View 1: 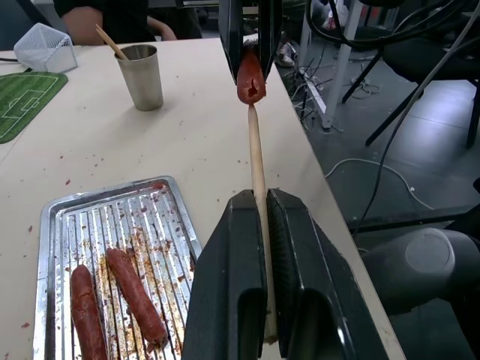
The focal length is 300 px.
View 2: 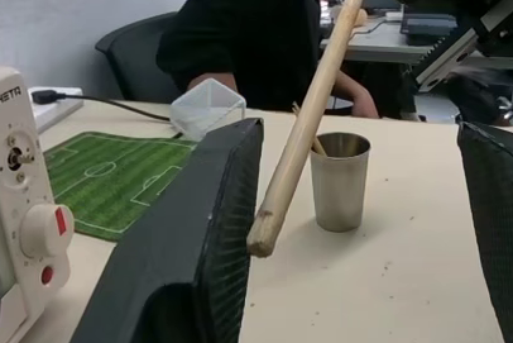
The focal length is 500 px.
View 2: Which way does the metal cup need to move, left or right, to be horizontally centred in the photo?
left
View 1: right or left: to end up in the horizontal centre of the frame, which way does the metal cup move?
right
